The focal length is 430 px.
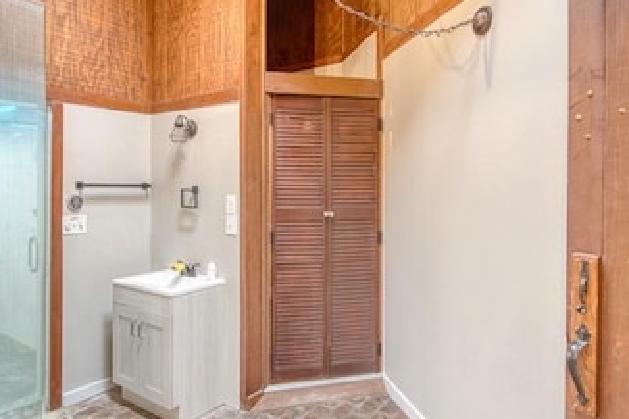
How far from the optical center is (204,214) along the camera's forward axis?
2982 mm

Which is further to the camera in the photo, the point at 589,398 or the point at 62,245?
the point at 62,245

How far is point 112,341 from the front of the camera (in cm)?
297

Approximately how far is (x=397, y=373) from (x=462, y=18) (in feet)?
7.38

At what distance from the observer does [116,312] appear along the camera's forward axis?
279cm

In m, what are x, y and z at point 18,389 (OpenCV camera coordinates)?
(-1.22, 0.73, 1.65)

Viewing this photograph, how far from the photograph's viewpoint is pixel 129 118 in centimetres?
308

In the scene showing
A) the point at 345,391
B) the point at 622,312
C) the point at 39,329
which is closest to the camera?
the point at 622,312

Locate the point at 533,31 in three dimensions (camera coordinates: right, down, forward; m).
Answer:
(0.83, -0.70, 1.77)

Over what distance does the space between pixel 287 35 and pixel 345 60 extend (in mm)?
741

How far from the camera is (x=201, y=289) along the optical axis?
272 cm

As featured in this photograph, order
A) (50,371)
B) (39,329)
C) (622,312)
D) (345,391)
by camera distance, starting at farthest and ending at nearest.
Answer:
(345,391), (50,371), (39,329), (622,312)

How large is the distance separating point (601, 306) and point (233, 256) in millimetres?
2059

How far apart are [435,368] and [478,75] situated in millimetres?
1600

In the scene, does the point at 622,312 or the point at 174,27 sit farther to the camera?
the point at 174,27

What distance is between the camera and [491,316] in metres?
2.09

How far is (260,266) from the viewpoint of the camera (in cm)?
290

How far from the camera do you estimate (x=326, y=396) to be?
121 inches

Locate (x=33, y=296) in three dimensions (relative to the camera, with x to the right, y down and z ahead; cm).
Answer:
(-122, 37, 173)

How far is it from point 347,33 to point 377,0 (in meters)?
0.61

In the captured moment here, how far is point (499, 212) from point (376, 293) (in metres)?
1.46

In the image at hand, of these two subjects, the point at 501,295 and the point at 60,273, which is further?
the point at 60,273

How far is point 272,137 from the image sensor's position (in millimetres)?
2925
